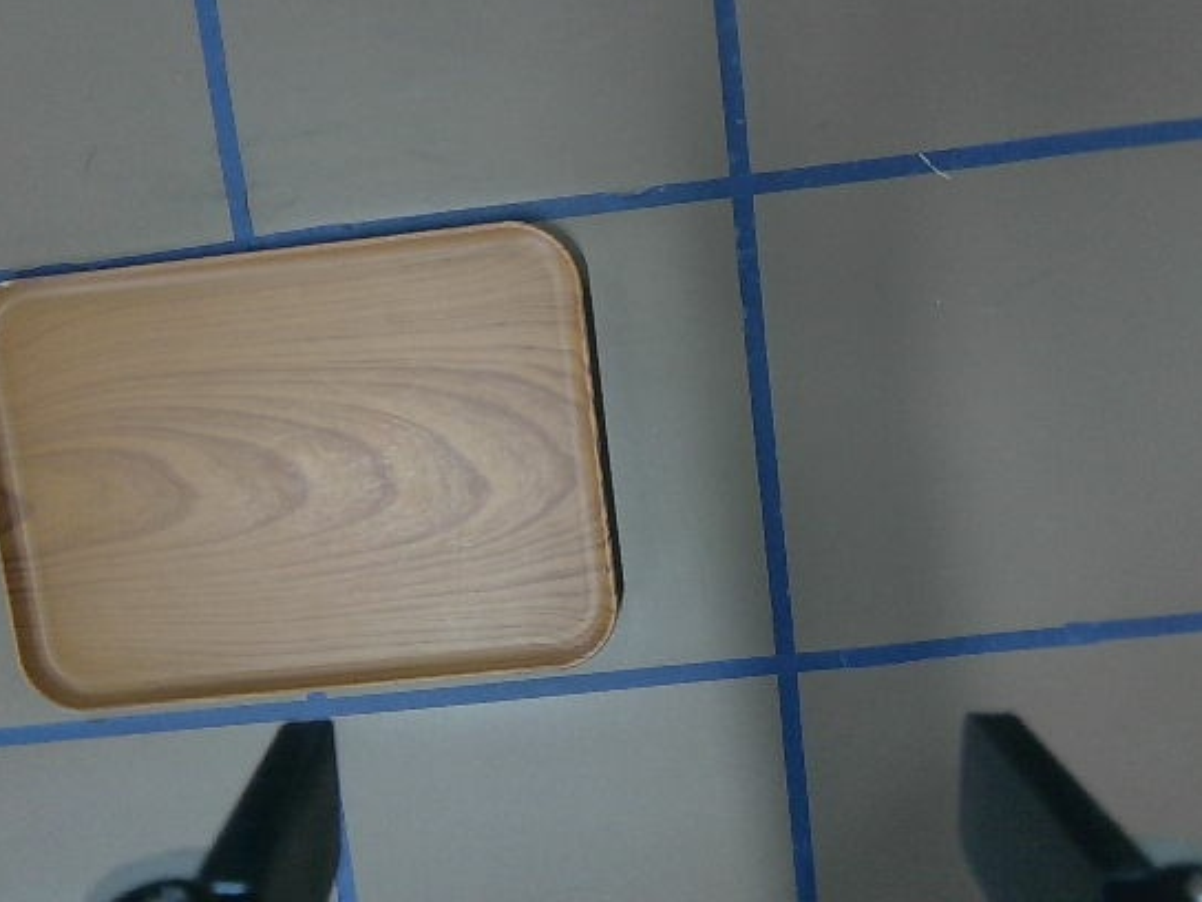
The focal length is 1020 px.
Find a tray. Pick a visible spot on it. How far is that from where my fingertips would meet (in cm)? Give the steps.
Where the fingertips would meet: at (642, 743), depth ≈ 16.0 cm
Tray: at (288, 469), depth ≈ 51.7 cm
Forward = object depth - fingertip depth = 51.7 - 16.0 = 35.7 cm
Right of the fingertips ≈ -15.1 cm
Down from the fingertips ≈ -1.0 cm
Straight-line distance = √(forward² + right² + down²) = √(35.7² + (-15.1)² + (-1.0)²) = 38.8 cm
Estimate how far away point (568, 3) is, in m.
0.483
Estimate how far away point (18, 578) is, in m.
0.530
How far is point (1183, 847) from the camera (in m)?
0.526
